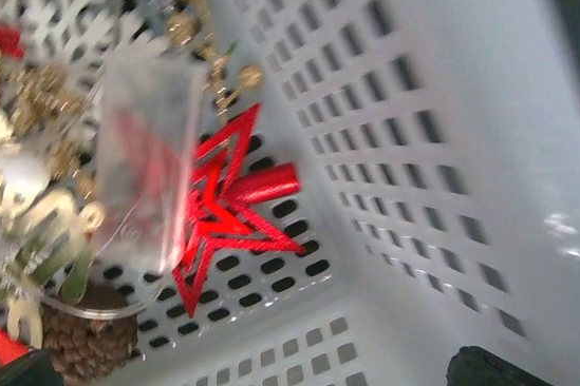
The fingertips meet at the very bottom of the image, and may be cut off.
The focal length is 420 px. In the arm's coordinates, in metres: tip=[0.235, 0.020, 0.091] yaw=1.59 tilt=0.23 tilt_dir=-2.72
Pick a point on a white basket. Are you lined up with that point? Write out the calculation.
White basket: pixel (388, 304)
Where the gripper would land: (272, 257)
Offset right in the image ~ 0.048 m
Offset up in the image ~ -0.019 m
Image right, in the arm's axes = (cos(yaw), sin(yaw)) = (cos(1.59), sin(1.59)) = (-0.019, 1.000)
Image up, in the arm's axes = (-sin(yaw), cos(yaw)) = (-1.000, -0.019)
Move = offset right * image right + offset up * image up = 0.048 * (-0.019, 1.000) + (-0.019) * (-1.000, -0.019) = (0.018, 0.048) m
New position = tip + move = (0.235, 0.020) + (0.018, 0.048) = (0.253, 0.068) m
Length of the move = sqrt(0.018**2 + 0.048**2) = 0.051 m
Lined up (within 0.02 m)? 0.051 >= 0.02, so no
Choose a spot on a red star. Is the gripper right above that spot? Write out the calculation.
Red star: pixel (223, 223)
Where the gripper would land: (272, 257)
Offset right in the image ~ -0.020 m
Offset up in the image ~ 0.016 m
Image right, in the arm's axes = (cos(yaw), sin(yaw)) = (cos(1.59), sin(1.59)) = (-0.019, 1.000)
Image up, in the arm's axes = (-sin(yaw), cos(yaw)) = (-1.000, -0.019)
Move = offset right * image right + offset up * image up = -0.020 * (-0.019, 1.000) + 0.016 * (-1.000, -0.019) = (-0.016, -0.020) m
New position = tip + move = (0.235, 0.020) + (-0.016, -0.020) = (0.219, 0.000) m
Length of the move = sqrt((-0.016)**2 + (-0.020)**2) = 0.026 m
Lined up (within 0.02 m)? 0.026 >= 0.02, so no
